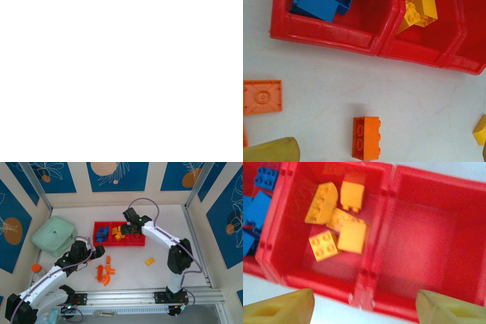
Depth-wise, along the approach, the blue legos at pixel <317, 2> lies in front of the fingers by 14.9 cm.
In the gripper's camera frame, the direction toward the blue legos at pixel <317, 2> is up.
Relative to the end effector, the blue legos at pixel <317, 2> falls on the left.
